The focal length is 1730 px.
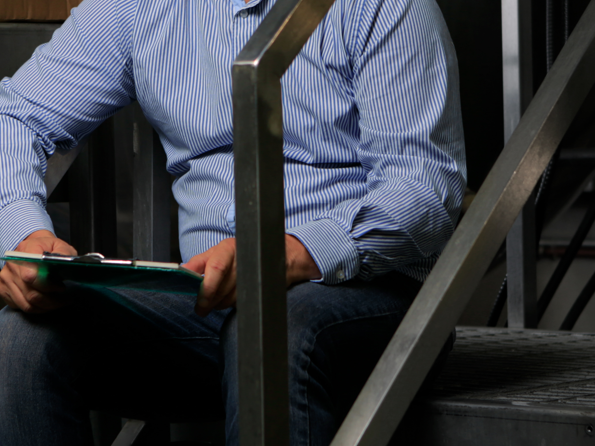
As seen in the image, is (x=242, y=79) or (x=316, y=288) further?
(x=316, y=288)

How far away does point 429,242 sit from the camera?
6.07 ft

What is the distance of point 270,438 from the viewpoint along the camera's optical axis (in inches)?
54.4

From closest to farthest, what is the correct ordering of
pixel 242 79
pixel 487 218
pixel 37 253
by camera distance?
pixel 242 79 < pixel 487 218 < pixel 37 253

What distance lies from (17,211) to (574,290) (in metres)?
2.64

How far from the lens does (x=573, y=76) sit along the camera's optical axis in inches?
65.2

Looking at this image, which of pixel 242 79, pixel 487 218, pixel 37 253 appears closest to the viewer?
pixel 242 79

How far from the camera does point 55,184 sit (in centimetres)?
222

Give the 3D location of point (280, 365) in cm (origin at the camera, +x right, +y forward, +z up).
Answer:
(-1, 138, -11)

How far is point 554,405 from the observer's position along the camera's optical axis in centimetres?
183

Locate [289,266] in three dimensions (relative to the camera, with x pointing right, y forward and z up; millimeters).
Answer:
(-8, 1767, -44)

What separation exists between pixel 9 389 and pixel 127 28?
49cm

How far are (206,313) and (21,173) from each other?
1.38 ft

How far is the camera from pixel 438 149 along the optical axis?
186 centimetres

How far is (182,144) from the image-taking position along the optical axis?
2088 mm

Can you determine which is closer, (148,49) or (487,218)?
(487,218)

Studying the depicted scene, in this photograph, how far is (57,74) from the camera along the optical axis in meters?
2.11

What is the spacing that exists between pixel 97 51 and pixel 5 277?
1.13 ft

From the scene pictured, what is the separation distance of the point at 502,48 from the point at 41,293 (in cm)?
133

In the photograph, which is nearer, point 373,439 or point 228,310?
point 373,439

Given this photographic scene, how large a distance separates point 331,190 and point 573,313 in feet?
5.20

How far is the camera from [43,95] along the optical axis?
2104mm

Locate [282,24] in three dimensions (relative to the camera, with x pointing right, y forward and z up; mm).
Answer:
(-12, 1351, 156)
